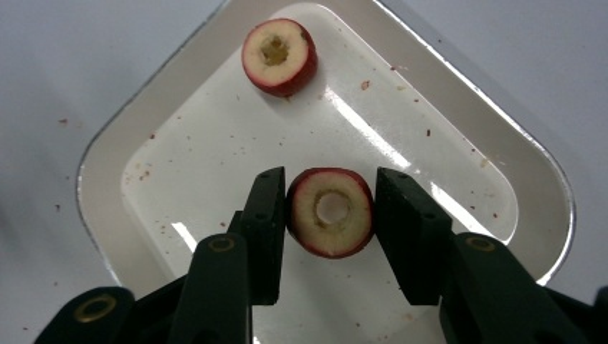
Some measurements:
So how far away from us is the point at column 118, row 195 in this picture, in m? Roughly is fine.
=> 0.15 m.
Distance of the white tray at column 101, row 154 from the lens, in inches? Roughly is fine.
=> 6 in.
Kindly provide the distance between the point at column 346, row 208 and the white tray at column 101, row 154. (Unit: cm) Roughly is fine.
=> 12 cm.
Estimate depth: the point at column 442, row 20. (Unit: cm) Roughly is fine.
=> 12 cm.
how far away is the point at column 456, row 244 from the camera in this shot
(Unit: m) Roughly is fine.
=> 0.06 m.
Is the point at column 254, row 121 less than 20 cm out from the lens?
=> Yes.
